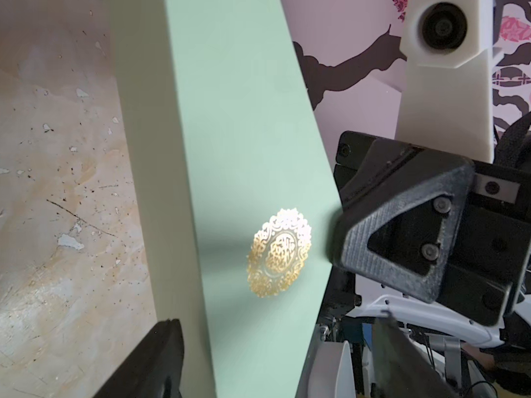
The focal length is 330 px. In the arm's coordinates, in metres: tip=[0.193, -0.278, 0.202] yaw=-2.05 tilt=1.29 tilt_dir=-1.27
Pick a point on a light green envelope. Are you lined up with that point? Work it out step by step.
Light green envelope: at (229, 100)
Going straight down, the gripper lands at: (237, 335)
Gap right in the picture ~ -0.031 m
Gap up in the picture ~ 0.057 m
Picture right, in the arm's axes = (cos(yaw), sin(yaw)) = (cos(-2.05), sin(-2.05)) = (-0.461, -0.887)
Picture up, in the arm's axes = (-sin(yaw), cos(yaw)) = (0.887, -0.461)
Move = gap right * picture right + gap up * picture up = -0.031 * (-0.461, -0.887) + 0.057 * (0.887, -0.461) = (0.065, 0.001) m
Goal = tip + move = (0.193, -0.278) + (0.065, 0.001) = (0.258, -0.277) m
Distance to move = sqrt(0.065**2 + 0.001**2) = 0.065 m
Lined up (within 0.02 m)? 0.065 >= 0.02, so no
